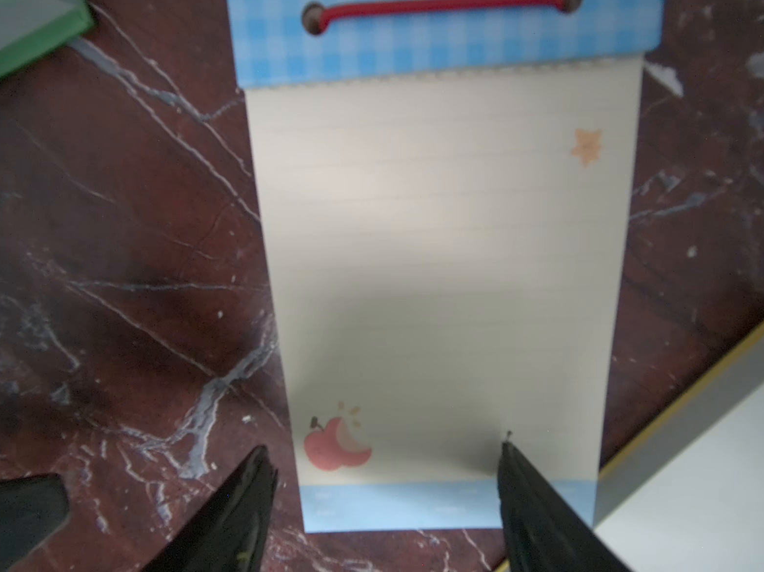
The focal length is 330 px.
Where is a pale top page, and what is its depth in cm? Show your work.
Position in the image: (444, 205)
Endpoints: (443, 74), (478, 479)
Size in the image = √((478 - 443)² + (479 - 74)²) = 407 px
Physical size ≈ 10.7 cm
Distance = focal length × physical size / size in the image = 330 × 10.7 / 407 = 8.7 cm
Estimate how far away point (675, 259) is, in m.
0.099
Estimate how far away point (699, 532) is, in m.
0.105
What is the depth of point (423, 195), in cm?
8.3
